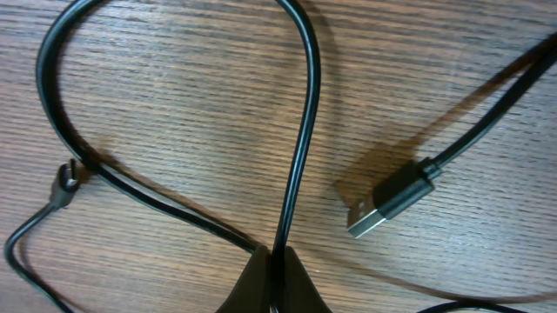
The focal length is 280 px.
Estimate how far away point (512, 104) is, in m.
0.08
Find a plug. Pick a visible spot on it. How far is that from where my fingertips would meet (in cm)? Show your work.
Where the fingertips would meet: at (275, 259), depth ~ 9.5 cm
Plug: at (406, 186), depth ~ 8.4 cm
Forward = object depth - fingertip depth = 8.4 - 9.5 = -1.1 cm
Right of the fingertips ~ 4.0 cm
Down from the fingertips ~ -2.6 cm
Distance = sqrt(forward**2 + right**2 + down**2) = sqrt((-1.1)**2 + 4.0**2 + (-2.6)**2) = 4.9 cm
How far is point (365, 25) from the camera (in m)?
0.07
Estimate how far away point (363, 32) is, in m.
0.07
